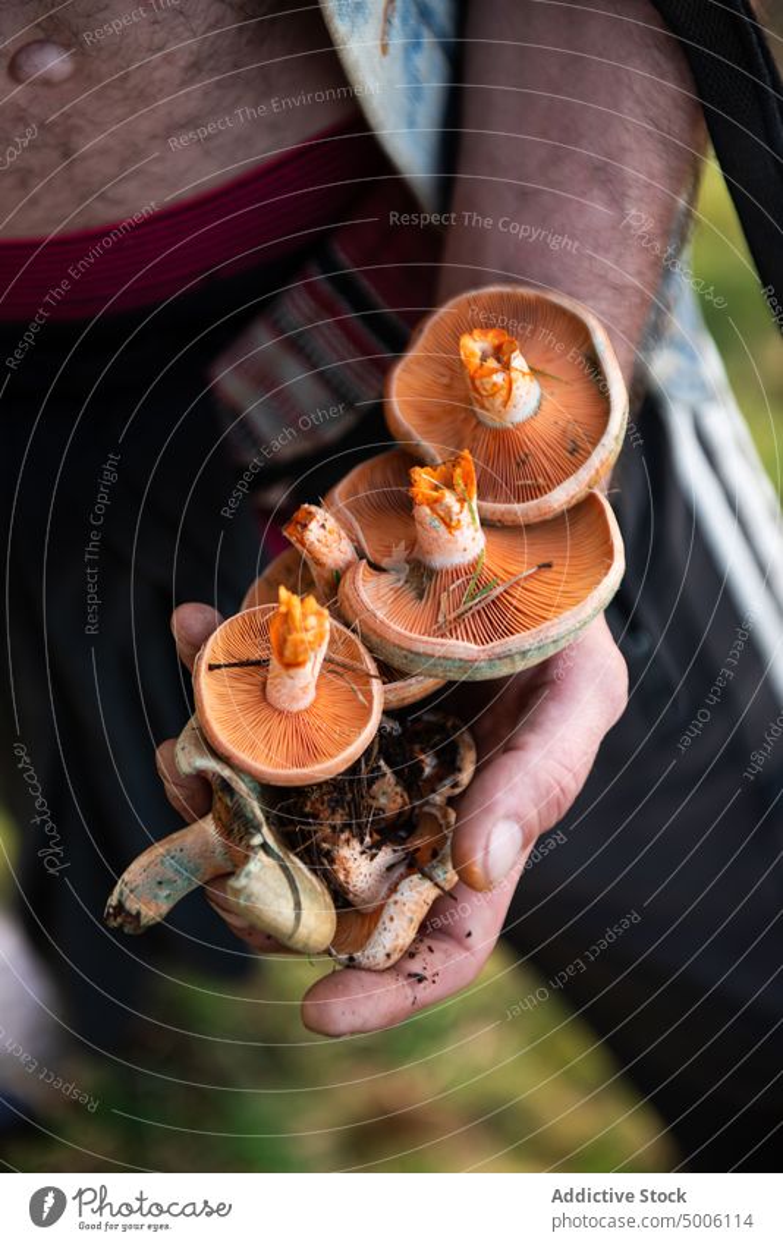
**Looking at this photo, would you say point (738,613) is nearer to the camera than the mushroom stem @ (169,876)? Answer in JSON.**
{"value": false}

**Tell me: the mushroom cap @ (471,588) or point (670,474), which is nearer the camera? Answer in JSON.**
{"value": "mushroom cap @ (471,588)"}

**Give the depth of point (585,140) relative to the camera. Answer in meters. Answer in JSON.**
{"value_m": 0.617}

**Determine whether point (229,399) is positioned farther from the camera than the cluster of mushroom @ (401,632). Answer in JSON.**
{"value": true}

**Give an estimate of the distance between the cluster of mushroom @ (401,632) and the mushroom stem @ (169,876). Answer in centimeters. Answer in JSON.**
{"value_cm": 10.0}

